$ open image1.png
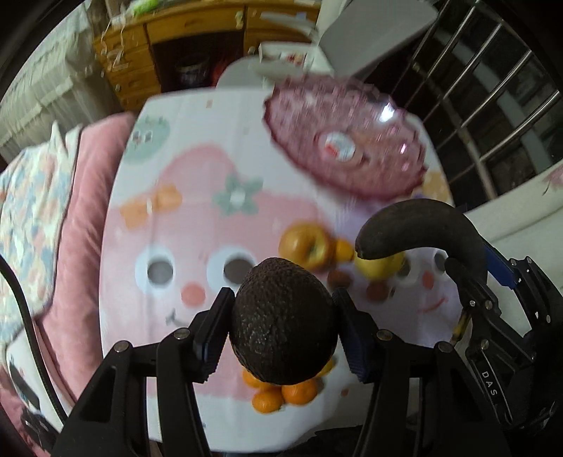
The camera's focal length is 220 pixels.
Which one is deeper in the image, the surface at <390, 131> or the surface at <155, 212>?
the surface at <390, 131>

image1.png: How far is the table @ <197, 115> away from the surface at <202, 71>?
roughly 44.0 inches

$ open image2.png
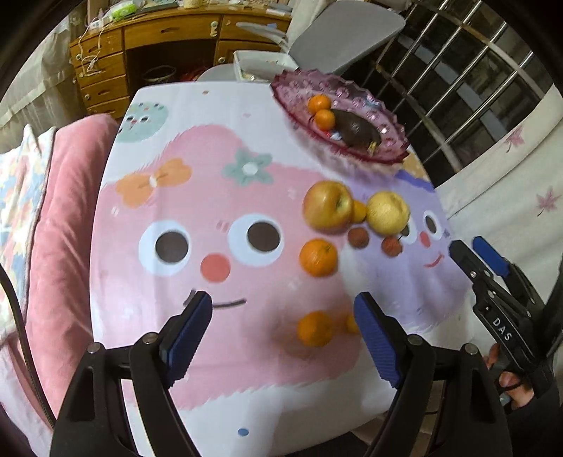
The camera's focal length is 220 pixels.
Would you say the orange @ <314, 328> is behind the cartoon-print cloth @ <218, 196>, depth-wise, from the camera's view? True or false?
false

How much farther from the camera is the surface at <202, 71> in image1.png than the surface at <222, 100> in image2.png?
26.3 inches

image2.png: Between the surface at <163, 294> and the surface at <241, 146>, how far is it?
roughly 9.2 inches

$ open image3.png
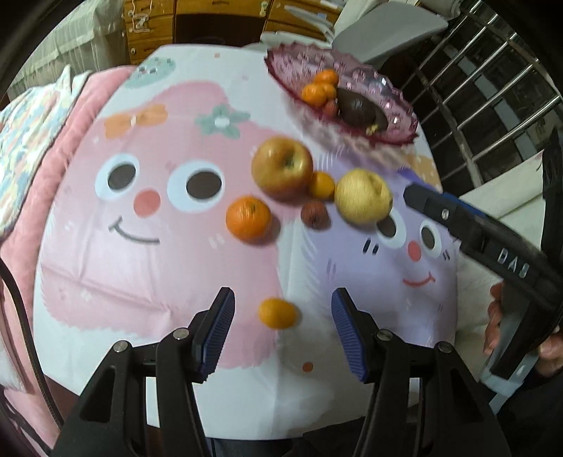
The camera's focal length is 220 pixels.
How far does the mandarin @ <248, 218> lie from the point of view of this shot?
roughly 7.6 inches

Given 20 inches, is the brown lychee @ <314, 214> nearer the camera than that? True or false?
true

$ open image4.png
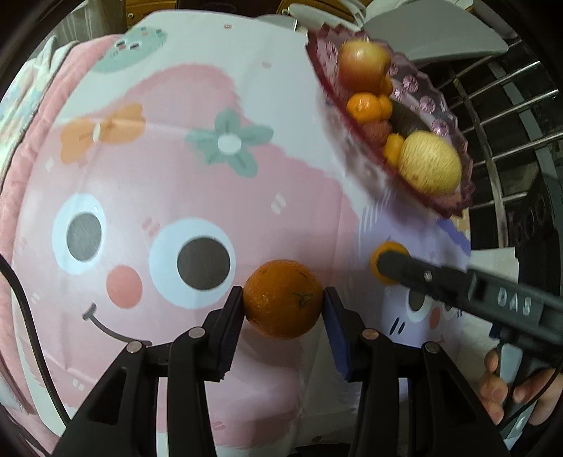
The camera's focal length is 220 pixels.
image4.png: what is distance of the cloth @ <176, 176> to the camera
roughly 6.1 inches

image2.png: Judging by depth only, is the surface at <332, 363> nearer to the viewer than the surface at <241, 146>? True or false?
true

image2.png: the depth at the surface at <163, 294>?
roughly 8.1 inches

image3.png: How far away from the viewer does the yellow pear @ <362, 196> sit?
roughly 8.3 inches

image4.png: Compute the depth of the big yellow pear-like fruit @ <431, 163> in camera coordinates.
roughly 5.7 inches

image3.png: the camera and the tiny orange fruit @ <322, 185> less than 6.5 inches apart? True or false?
false

